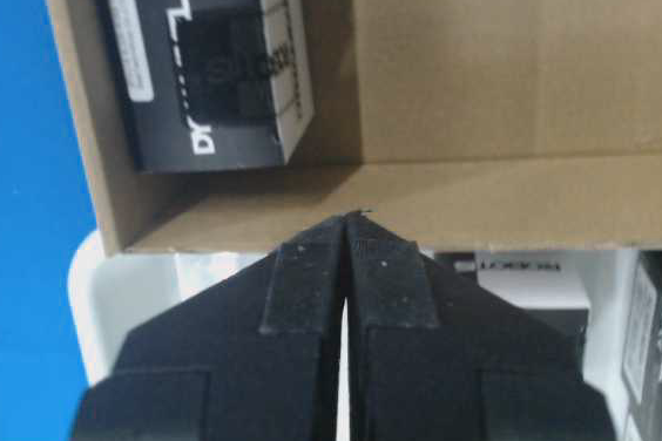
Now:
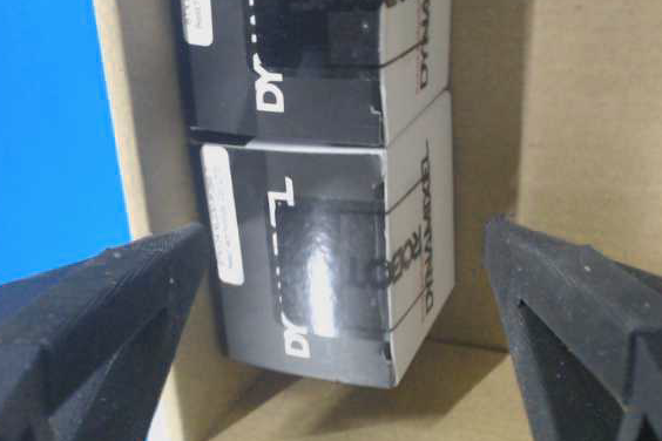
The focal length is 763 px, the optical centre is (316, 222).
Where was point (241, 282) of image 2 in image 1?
[151, 98]
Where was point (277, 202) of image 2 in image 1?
[176, 18]
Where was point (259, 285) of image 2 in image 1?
[167, 97]
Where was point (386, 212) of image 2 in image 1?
[264, 14]
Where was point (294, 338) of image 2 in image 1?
[200, 137]
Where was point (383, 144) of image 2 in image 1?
out of view
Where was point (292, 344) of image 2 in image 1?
[199, 143]
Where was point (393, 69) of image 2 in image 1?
out of view
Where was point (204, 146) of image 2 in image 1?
out of view
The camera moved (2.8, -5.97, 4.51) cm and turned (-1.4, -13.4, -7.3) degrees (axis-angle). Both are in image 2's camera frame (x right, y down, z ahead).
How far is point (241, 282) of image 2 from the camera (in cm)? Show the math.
Same point in image 1: (151, 98)
Lens distortion: small
Corrected for the turn = (151, 98) rotated by (1.4, 13.4, 7.3) degrees = (349, 73)
Disparity in y = 73 - 282 = -209 px
Pixels from centre = 73 - 222 = -149 px
Depth = (focal length * move down - pixels from centre * move ahead) / disparity = (763 * (-5.97) - (-149) * 4.51) / (-209) = (-4555.11 - (-671.99)) / (-209) = -3883.12 / (-209) = 18.6 cm
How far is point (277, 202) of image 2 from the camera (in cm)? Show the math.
Same point in image 1: (176, 18)
Lens distortion: small
Corrected for the turn = (176, 18) rotated by (1.4, 13.4, 7.3) degrees = (383, -4)
Disparity in y = -4 - 202 = -206 px
Pixels from centre = -4 - 222 = -226 px
Depth = (focal length * move down - pixels from centre * move ahead) / disparity = (763 * (-5.97) - (-226) * 4.51) / (-206) = (-4555.11 - (-1019.26)) / (-206) = -3535.85 / (-206) = 17.2 cm
